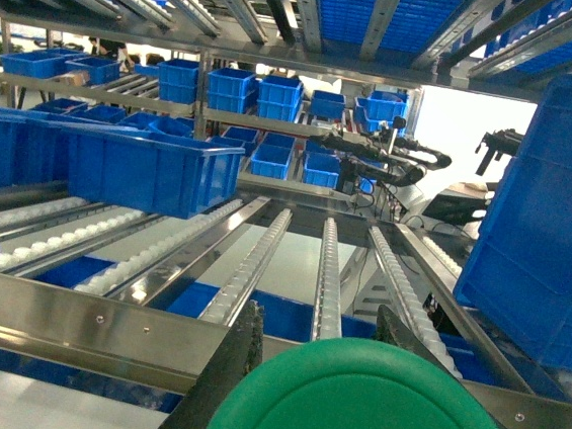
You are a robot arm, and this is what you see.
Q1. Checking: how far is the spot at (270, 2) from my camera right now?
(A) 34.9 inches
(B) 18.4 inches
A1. A

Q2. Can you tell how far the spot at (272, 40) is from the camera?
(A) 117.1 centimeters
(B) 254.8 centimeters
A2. A

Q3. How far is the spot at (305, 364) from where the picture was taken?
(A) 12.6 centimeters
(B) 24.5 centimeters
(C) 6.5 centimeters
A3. C

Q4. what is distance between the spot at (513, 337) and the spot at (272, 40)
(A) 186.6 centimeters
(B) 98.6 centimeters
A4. B

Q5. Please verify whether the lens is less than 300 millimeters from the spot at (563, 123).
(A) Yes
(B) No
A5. B

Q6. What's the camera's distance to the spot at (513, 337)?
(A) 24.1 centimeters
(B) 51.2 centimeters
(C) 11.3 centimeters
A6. B

